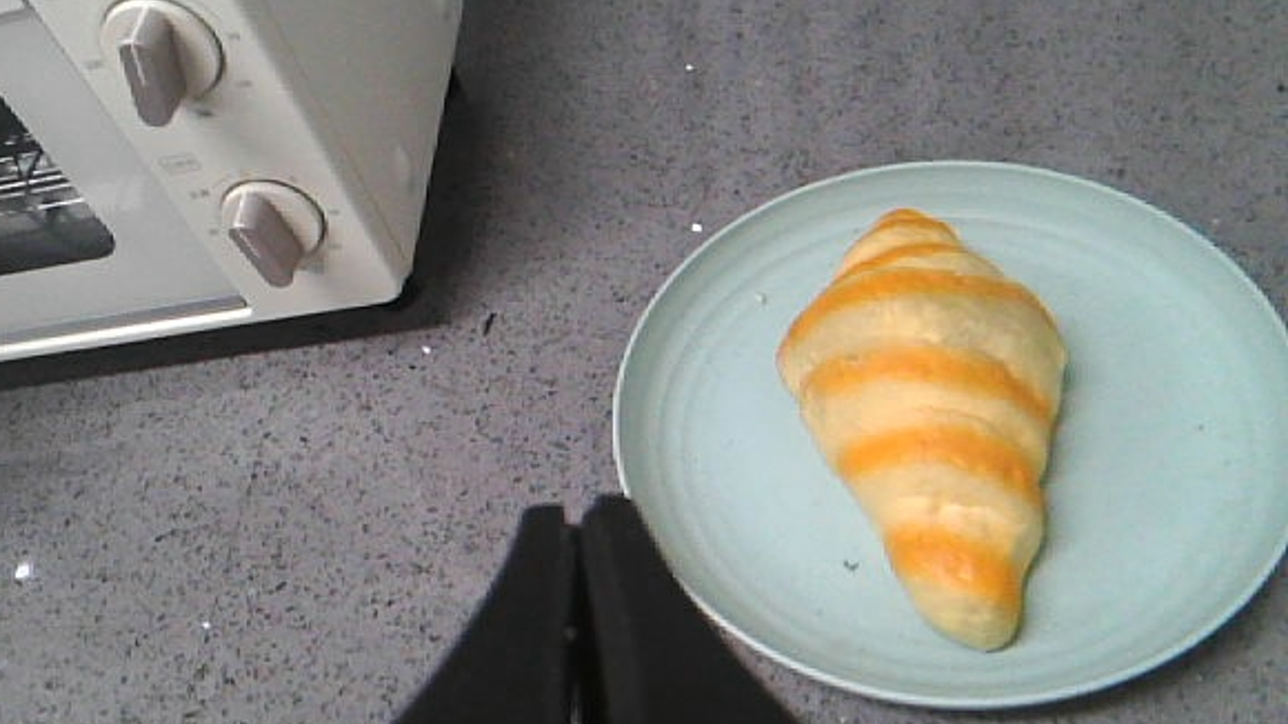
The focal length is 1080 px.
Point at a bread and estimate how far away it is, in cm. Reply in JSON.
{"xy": [929, 411], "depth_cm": 30.9}
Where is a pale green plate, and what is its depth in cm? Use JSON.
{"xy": [733, 491], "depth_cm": 35.3}
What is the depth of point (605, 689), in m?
0.079
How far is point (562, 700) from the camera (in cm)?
7.7
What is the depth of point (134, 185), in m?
0.388
